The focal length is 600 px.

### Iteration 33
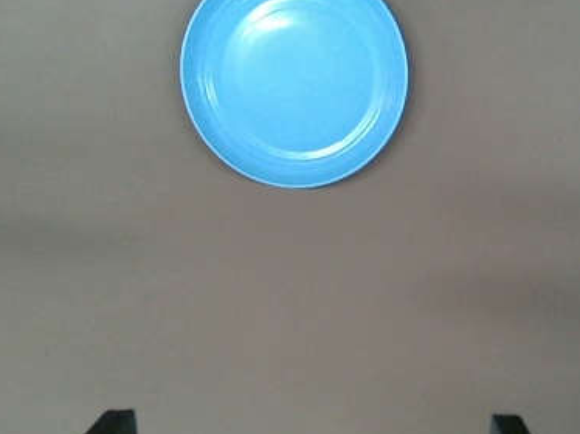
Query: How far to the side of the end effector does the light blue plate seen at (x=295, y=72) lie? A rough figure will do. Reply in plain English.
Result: My estimate is 4 centimetres to the left.
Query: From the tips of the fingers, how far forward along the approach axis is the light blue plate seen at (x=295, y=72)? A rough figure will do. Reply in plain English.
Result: About 40 centimetres.

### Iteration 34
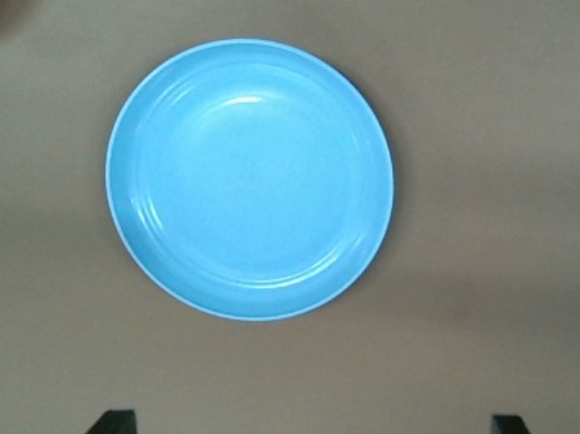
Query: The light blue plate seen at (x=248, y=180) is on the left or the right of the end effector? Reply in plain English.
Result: My answer: left.

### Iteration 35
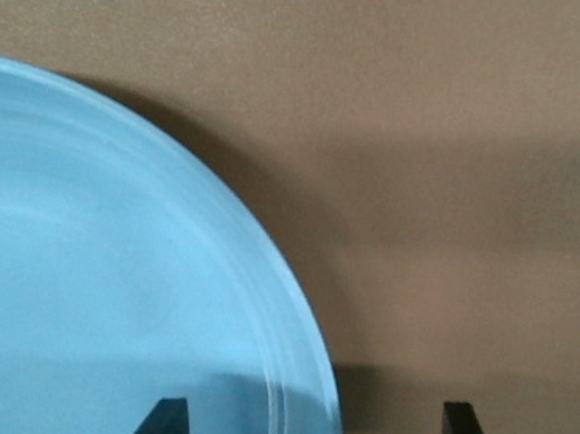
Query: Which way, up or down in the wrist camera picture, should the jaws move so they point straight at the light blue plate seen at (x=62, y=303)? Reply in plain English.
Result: In the picture, up.

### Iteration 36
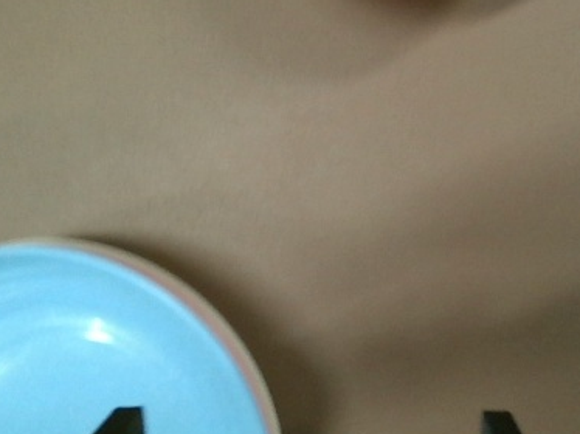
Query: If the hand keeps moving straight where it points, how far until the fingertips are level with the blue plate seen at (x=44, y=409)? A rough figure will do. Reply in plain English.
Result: 11 centimetres forward.
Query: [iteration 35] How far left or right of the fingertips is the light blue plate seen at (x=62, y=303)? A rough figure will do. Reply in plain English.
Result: About 7 centimetres to the left.
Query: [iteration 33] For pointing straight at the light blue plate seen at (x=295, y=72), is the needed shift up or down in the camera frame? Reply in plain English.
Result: That's a move up.
